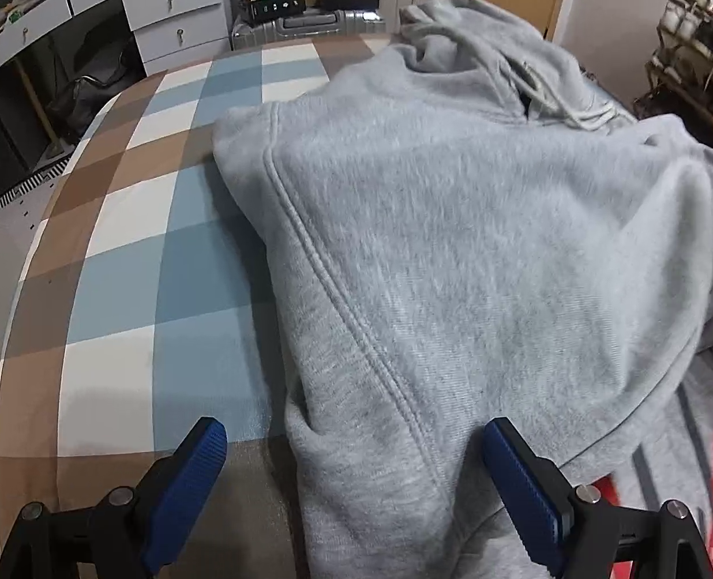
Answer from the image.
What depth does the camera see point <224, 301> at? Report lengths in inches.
7.3
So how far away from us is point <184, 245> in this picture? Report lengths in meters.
0.209
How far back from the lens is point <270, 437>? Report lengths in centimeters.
14.7
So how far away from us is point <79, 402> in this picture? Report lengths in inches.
5.9
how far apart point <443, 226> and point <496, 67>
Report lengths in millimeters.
223
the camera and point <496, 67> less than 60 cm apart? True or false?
true
